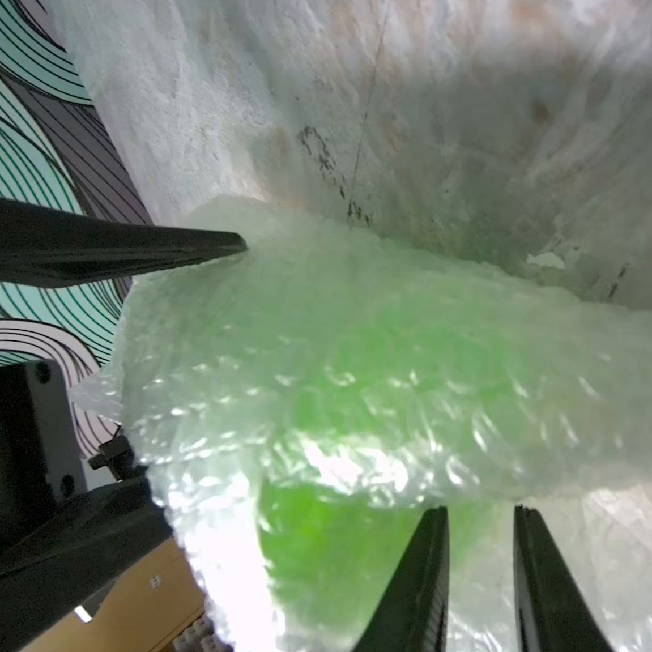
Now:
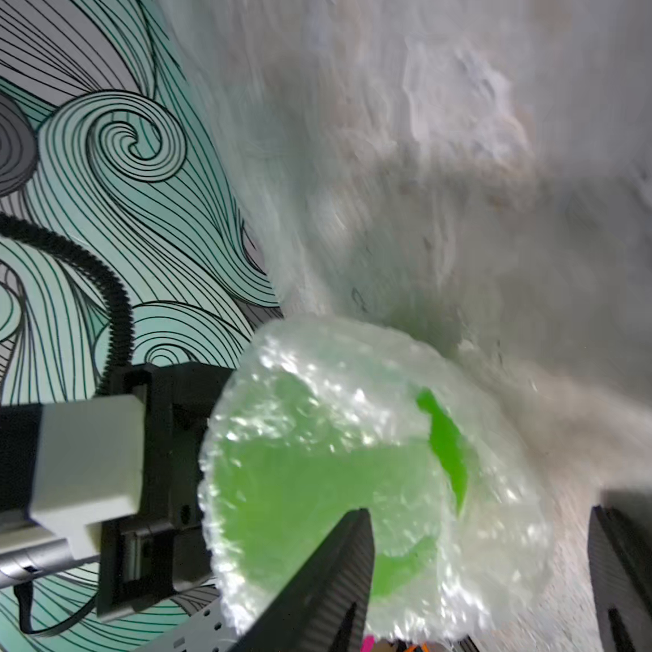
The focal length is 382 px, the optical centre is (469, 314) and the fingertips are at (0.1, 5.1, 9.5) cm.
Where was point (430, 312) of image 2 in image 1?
[490, 205]
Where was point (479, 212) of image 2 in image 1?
out of view
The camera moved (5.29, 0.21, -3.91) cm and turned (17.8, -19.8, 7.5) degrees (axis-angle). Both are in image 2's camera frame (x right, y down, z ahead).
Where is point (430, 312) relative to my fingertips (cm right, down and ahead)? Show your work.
Same point in image 1: (490, 205)
Lens distortion: small
Corrected for the turn = (490, 205) rotated by (-17.8, 19.8, -7.5) degrees = (620, 313)
Parallax in x = 620 − 430 = 190 px
Pixels from centre = 620 − 469 = 151 px
Depth = (focal length × move right − pixels from centre × move ahead) / parallax = (382 × 5.29 − 151 × (-3.91)) / 190 = (2020.78 − (-590.41)) / 190 = 2611.19 / 190 = 13.7 cm
Right of the camera = (x − centre x) × depth / focal length = (430 − 469) × 13.7 / 382 = -1.4 cm
Down from the camera = (y − centre y) × depth / focal length = (312 − 314) × 13.7 / 382 = -0.1 cm
Offset = (right, down, depth) − fingertips = (-1.4, -0.1, 13.7) − (0.1, 5.1, 9.5) = (-1.5, -5.2, 4.2) cm
If I closed now, would that point be between the fingertips? no
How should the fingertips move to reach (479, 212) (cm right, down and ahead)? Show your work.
Same point in image 1: out of view, so can't triangulate
Estimated depth ≈ 9.4 cm
Right of the camera ≈ 0.2 cm
Down from the camera ≈ -2.3 cm
Offset = (right, down, depth) − fingertips = (0.2, -2.3, 9.4) − (0.1, 5.1, 9.5) = (0.1, -7.4, -0.1) cm
If I closed now, would that point be between the fingertips? no
